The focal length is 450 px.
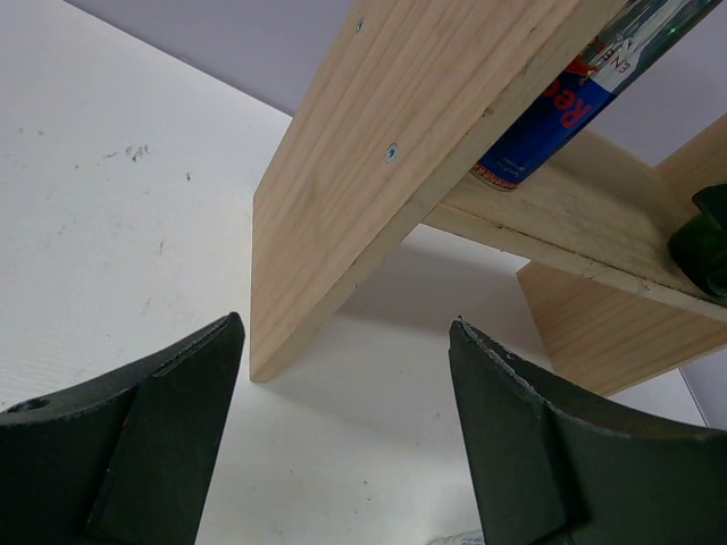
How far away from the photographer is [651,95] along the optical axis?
0.526 metres

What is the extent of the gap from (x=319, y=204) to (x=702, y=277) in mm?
285

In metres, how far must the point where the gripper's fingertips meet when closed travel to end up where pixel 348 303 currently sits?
0.280

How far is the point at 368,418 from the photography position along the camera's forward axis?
14.60 inches

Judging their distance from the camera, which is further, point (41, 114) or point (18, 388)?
point (41, 114)

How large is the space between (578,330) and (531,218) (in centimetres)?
34.7

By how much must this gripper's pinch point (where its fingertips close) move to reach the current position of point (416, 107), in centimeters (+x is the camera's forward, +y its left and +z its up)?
(5.5, -3.1, 9.5)

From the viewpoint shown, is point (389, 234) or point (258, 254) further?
point (258, 254)

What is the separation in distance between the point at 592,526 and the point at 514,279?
1.891ft

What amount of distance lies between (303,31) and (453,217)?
390 millimetres

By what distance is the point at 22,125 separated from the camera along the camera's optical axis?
35.4cm

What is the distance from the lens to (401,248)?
52.0 centimetres

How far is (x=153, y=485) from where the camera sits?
89 millimetres

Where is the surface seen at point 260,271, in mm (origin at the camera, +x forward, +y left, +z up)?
(367, 83, 3)

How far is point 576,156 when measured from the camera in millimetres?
350

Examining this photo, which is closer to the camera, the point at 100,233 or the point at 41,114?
the point at 100,233

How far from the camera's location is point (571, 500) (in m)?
0.065

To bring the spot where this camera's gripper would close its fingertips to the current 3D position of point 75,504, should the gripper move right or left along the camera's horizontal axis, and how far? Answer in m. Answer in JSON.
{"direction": "left", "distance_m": 0.037}

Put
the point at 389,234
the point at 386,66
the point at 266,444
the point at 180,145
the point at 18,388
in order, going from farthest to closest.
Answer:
the point at 180,145
the point at 266,444
the point at 18,388
the point at 386,66
the point at 389,234

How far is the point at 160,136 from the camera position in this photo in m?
0.424

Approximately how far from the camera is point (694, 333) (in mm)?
423

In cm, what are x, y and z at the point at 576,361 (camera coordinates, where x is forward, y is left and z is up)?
(52.3, -25.4, -10.2)

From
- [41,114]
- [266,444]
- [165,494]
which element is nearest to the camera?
[165,494]

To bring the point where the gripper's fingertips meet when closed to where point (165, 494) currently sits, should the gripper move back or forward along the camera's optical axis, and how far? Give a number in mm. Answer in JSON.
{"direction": "back", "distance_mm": 55}

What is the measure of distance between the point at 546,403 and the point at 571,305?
1.677ft

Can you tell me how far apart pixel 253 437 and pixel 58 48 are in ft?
1.337

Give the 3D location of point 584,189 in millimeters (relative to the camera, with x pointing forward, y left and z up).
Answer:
(316, -159, 62)
